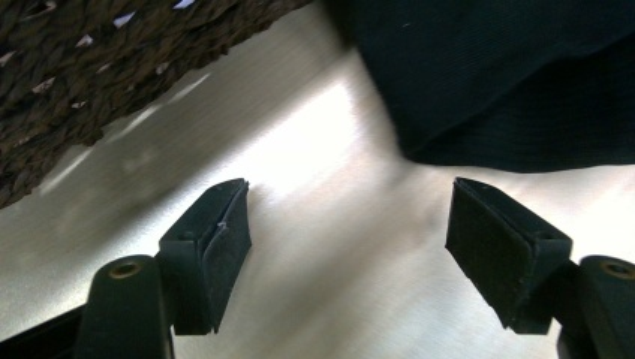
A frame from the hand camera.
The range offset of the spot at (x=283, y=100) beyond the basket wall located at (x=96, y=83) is 0.035 m.
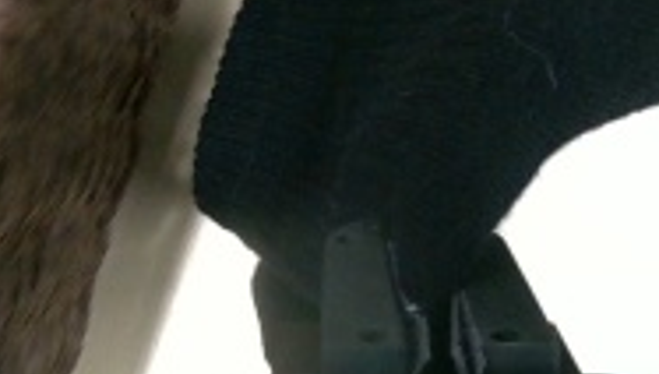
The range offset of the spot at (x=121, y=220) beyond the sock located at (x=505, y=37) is 0.116 m.
